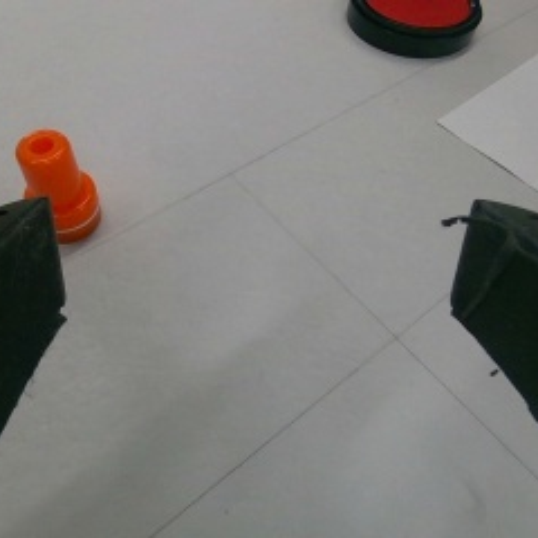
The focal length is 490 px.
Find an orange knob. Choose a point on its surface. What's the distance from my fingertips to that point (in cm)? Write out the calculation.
Where the fingertips would meet: at (248, 248), depth ≈ 10.8 cm
Orange knob: at (57, 180), depth ≈ 16.0 cm
Forward = object depth - fingertip depth = 16.0 - 10.8 = 5.2 cm
Right of the fingertips ≈ -6.1 cm
Down from the fingertips ≈ -2.5 cm
Total distance = √(forward² + right² + down²) = √(5.2² + (-6.1)² + (-2.5)²) = 8.4 cm
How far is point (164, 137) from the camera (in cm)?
21.1
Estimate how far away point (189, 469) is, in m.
0.138
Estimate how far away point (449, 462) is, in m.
0.142
